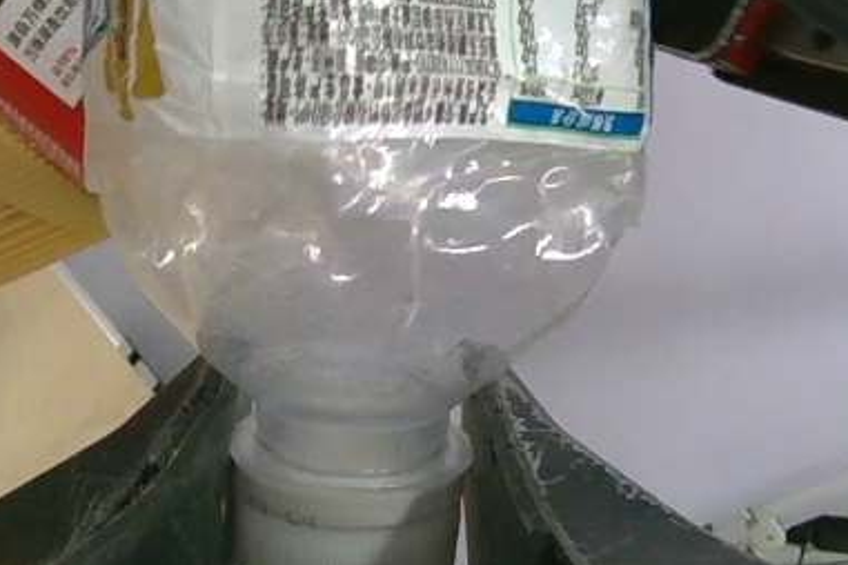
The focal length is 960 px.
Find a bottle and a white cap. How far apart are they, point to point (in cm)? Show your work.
Bottle: at (368, 41), depth ~ 9.0 cm
White cap: at (341, 537), depth ~ 10.8 cm
Offset in the image plane ~ 5.3 cm
Depth offset = 10.8 - 9.0 = 1.8 cm
Straight-line distance = sqrt(offset in the image plane**2 + depth offset**2) = sqrt(5.3**2 + 1.8**2) = 5.6 cm
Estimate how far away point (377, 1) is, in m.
0.09
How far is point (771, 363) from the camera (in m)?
0.68
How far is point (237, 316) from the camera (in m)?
0.10
